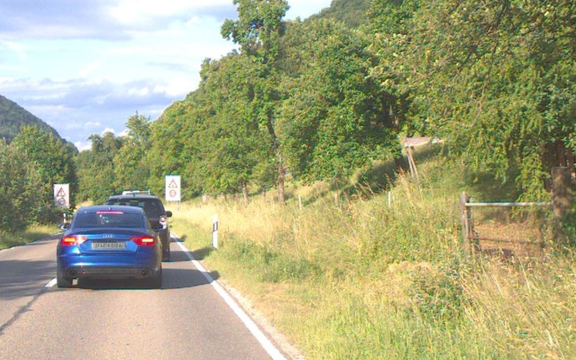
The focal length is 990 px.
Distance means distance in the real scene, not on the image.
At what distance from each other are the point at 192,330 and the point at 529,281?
3.75m

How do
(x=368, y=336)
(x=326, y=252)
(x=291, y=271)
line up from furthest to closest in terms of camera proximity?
(x=326, y=252)
(x=291, y=271)
(x=368, y=336)

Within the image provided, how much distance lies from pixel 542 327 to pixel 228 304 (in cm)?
606

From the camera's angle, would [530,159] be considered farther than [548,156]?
No

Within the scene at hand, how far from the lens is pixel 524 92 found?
22466mm

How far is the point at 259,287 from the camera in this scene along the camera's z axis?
16.2 metres

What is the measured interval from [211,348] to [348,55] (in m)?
26.9

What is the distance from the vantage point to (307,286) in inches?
660

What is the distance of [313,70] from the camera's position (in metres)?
40.4

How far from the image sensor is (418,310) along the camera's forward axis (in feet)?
36.7

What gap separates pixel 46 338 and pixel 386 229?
9941 mm

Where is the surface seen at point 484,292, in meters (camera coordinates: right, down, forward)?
(1.94, 1.07, 10.10)

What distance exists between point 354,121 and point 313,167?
2.67m

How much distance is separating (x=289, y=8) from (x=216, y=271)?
23.6 metres

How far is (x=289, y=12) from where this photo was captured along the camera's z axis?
4316cm

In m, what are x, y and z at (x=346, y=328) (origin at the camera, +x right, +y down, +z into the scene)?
(0.63, 1.52, 10.75)

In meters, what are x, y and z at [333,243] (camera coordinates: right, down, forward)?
(0.96, 1.31, 21.59)

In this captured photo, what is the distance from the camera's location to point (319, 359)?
9513mm

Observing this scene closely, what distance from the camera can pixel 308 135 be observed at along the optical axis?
38312 mm

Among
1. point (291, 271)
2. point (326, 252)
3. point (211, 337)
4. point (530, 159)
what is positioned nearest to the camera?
point (211, 337)

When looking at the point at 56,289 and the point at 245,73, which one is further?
the point at 245,73

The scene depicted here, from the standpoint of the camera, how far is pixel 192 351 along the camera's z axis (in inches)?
393

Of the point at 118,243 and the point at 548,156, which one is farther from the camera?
the point at 548,156
